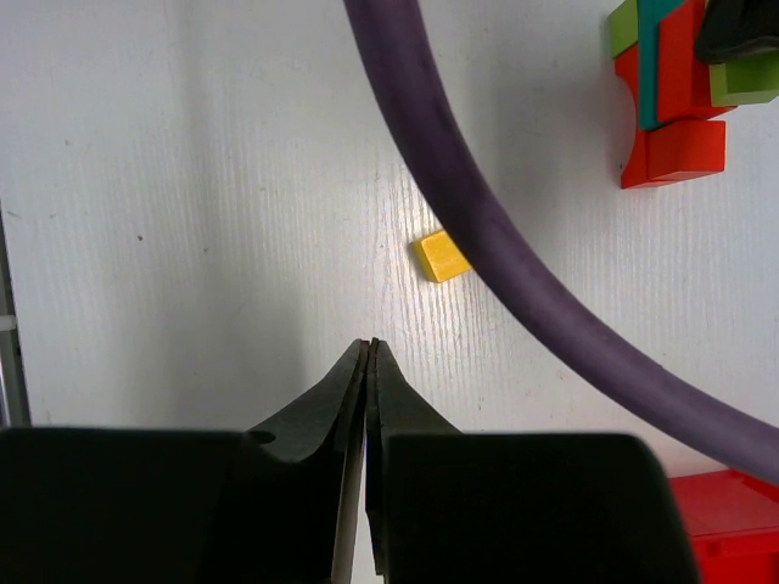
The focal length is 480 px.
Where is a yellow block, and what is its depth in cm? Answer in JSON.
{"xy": [442, 260], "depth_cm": 24.6}
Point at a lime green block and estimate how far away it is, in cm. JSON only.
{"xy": [623, 21], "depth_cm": 25.9}
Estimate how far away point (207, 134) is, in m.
0.252
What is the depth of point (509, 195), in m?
0.272
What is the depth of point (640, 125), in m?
0.252
